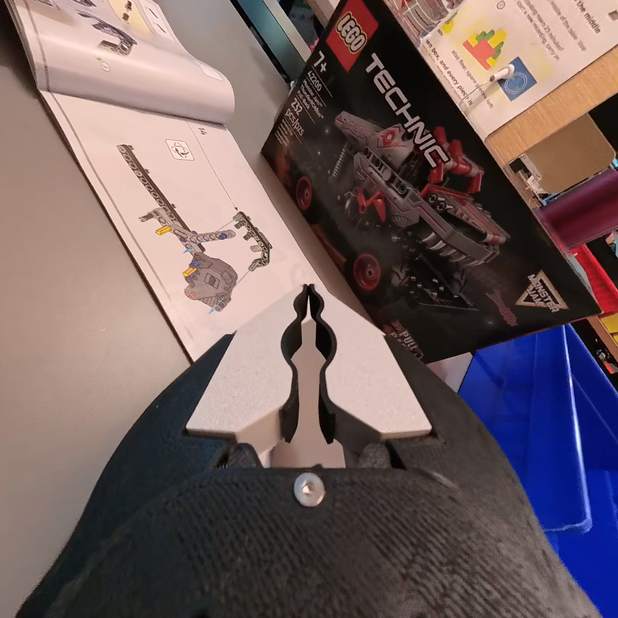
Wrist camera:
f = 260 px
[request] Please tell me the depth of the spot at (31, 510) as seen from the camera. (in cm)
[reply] 9.1
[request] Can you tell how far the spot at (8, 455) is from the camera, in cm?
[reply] 9.3
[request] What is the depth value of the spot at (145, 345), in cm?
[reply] 13.2
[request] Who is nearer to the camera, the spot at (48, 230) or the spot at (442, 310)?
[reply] spot at (48, 230)
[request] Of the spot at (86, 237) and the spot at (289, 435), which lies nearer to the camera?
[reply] spot at (289, 435)
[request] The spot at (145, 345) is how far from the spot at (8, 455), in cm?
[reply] 5.8
